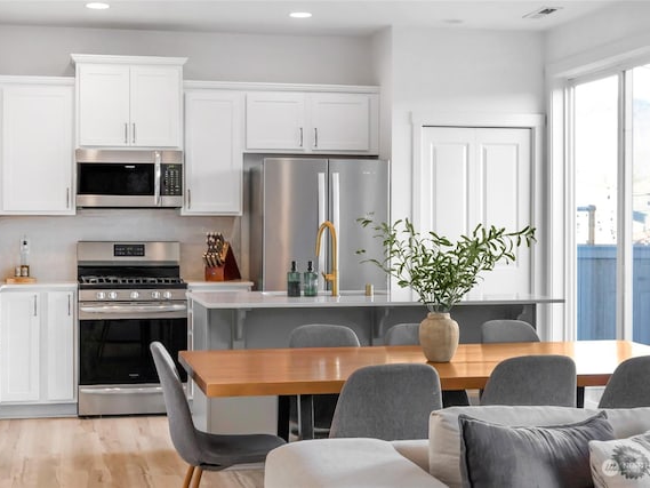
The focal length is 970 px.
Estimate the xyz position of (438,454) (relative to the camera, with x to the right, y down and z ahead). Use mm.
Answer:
(248, 461, 2138)

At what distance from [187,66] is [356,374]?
14.0 ft

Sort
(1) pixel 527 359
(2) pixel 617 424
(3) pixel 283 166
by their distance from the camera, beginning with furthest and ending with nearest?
(3) pixel 283 166
(1) pixel 527 359
(2) pixel 617 424

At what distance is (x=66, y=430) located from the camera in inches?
229

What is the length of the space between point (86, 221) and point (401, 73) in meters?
2.39

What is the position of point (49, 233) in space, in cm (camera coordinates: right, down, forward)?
(-190, -7, 669)

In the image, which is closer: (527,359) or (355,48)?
(527,359)

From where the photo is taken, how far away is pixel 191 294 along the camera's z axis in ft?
17.6

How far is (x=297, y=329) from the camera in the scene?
4199 mm

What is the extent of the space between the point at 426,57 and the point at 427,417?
398 centimetres

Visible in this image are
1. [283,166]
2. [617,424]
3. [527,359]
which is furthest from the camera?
[283,166]

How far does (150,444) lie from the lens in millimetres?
5402

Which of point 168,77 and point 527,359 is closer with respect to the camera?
point 527,359

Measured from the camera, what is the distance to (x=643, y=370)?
3211mm

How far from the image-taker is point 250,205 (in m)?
6.78

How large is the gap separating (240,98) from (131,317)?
5.36 feet

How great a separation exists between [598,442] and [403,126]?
4.65m

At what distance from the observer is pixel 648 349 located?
416 cm

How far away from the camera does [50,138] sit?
6.36m

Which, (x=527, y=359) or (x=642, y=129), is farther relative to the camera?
(x=642, y=129)

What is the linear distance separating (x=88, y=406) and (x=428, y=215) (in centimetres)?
258

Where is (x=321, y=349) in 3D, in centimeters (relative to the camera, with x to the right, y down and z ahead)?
(-1, 43, 398)

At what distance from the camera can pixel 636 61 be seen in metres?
5.84
